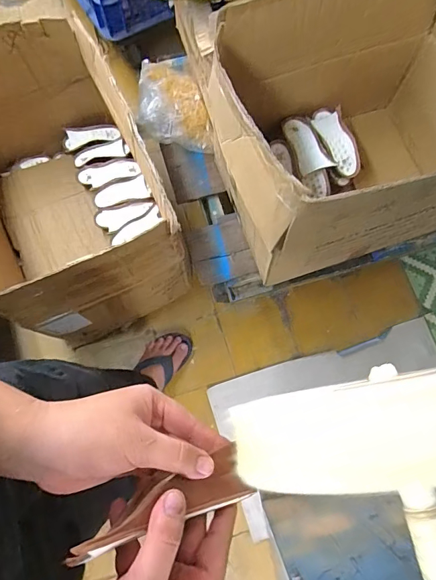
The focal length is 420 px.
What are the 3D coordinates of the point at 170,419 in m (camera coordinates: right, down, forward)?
(-0.042, 0.116, 0.373)

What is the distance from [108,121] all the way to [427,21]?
0.96m

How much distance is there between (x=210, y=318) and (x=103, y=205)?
0.48 meters

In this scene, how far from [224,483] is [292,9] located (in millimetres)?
786

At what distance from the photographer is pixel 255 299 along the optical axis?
1.31m

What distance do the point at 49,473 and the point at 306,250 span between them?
2.064 feet

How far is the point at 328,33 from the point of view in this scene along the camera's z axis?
0.83 meters

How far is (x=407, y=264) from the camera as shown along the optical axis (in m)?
1.33

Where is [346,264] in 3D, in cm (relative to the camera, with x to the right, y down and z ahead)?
(31.8, -6.4, 103.1)

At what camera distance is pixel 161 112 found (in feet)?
3.53

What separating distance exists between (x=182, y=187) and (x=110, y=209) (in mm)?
283

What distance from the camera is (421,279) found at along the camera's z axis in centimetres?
134.3

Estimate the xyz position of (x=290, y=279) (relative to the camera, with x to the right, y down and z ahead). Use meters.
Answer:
(0.178, -0.025, 1.020)

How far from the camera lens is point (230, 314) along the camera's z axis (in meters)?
1.31

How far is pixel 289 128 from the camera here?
101.1 centimetres

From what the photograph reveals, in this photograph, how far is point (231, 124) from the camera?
746 mm

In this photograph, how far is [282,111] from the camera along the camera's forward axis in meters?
1.03

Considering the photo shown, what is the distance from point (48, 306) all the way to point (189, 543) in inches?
27.58

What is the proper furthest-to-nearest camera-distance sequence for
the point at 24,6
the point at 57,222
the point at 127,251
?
1. the point at 24,6
2. the point at 57,222
3. the point at 127,251

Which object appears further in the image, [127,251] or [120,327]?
[120,327]

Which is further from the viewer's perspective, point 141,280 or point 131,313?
point 131,313

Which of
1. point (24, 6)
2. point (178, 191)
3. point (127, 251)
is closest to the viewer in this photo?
point (127, 251)
